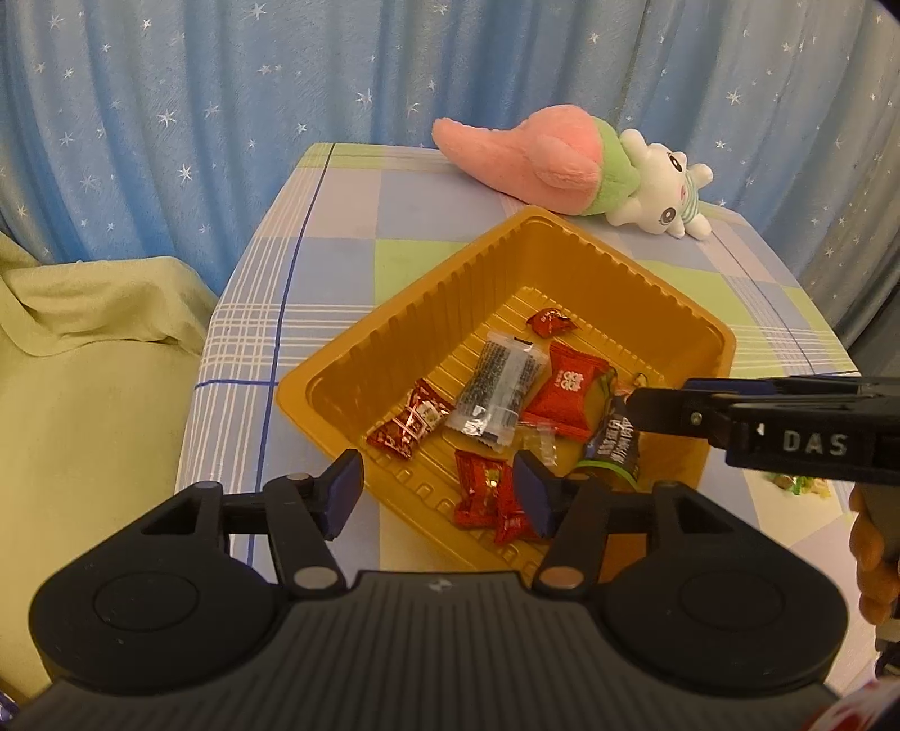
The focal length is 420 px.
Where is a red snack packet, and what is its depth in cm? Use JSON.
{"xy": [426, 409], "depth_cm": 25.6}
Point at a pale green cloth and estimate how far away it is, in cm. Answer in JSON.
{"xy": [101, 343], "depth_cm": 67.0}
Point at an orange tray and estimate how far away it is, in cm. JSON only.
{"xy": [532, 262], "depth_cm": 35.3}
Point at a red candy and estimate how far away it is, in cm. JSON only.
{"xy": [482, 475], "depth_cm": 23.4}
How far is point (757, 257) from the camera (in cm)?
52.3
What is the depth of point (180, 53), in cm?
41.9
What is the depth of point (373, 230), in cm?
40.9
